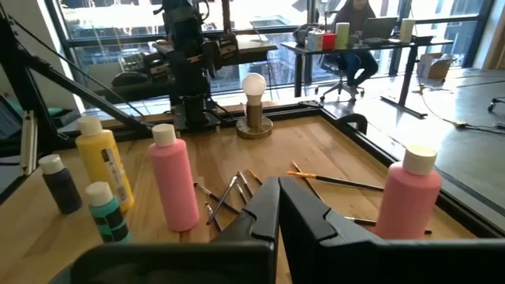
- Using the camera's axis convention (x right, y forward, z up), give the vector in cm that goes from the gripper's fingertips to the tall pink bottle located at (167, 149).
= -12.6, 21.8, 0.9
